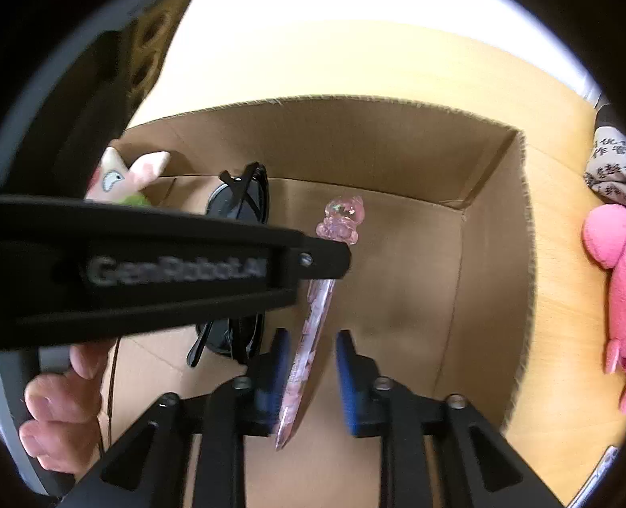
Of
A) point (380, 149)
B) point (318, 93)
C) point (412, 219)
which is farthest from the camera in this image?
point (412, 219)

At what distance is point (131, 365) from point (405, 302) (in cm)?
22.7

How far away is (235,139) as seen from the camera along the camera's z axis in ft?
0.507

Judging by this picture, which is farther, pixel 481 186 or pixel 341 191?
pixel 341 191

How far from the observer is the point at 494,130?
84 millimetres

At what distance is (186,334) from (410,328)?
0.507ft

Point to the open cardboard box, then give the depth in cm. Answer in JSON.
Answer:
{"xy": [487, 250], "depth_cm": 11.0}

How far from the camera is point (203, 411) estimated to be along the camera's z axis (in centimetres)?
6.5

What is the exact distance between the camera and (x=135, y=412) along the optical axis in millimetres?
140

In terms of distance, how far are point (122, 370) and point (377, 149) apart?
27.1 centimetres

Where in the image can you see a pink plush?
(615, 274)

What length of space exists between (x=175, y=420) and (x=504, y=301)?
0.134 m

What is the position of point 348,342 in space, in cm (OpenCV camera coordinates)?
(1.7, 4.1, 10.9)

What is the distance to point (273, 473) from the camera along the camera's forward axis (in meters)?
0.112

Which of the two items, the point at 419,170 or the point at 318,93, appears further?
the point at 419,170

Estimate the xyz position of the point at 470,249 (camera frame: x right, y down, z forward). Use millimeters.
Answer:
(101, -5, 135)

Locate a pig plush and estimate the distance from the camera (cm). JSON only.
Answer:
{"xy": [123, 174], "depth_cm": 15.2}

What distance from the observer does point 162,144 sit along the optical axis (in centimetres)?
16.9

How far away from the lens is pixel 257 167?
16.1 cm

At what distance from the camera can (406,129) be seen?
111 millimetres
